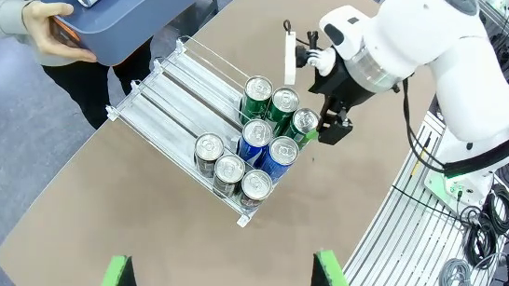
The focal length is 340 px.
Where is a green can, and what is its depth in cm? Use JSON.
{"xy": [254, 102], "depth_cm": 59.7}
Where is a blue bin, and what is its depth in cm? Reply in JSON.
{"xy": [116, 26], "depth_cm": 46.4}
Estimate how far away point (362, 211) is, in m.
0.68
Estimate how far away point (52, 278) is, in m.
0.60
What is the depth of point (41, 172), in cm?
153.8
